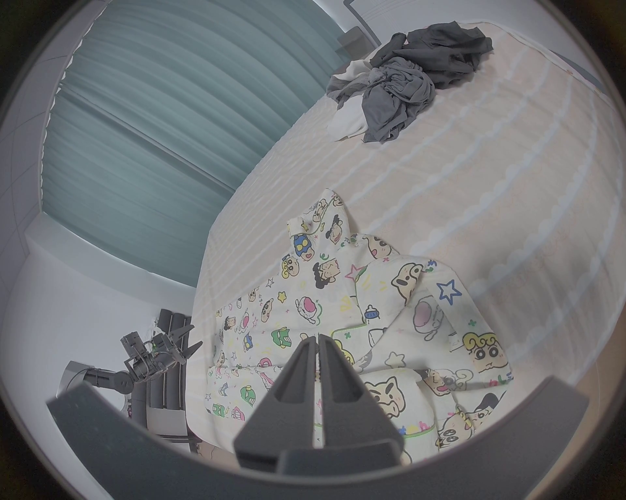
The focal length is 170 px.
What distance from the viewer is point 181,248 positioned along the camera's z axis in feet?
5.608

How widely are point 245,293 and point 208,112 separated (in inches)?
56.07

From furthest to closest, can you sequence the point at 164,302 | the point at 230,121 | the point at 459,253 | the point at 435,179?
the point at 164,302
the point at 230,121
the point at 435,179
the point at 459,253

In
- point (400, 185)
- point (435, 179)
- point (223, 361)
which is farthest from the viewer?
point (223, 361)

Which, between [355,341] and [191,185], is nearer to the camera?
[355,341]

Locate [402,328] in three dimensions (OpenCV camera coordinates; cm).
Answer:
(10.3, 8.9, 16.8)

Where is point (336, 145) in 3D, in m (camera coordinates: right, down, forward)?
(0.071, -0.310, 0.444)

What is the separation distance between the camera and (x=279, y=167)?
0.714 meters

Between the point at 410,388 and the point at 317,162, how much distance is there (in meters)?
0.532

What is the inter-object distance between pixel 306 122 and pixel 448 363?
3.489ft

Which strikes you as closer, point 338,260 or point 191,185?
point 338,260

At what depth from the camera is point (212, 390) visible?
1.121ft

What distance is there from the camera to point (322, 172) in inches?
16.84

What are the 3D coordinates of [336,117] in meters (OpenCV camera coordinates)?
(0.067, -0.366, 0.386)

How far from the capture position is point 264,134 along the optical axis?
1.204 meters

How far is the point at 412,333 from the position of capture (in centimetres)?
15.8

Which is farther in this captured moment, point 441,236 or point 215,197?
point 215,197

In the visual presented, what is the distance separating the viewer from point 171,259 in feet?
5.753

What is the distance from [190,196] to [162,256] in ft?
3.162

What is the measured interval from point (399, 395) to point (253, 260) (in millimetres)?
467

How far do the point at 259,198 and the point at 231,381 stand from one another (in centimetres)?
67.4

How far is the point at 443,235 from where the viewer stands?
17.3 cm

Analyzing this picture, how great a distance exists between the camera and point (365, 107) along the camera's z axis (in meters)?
0.283
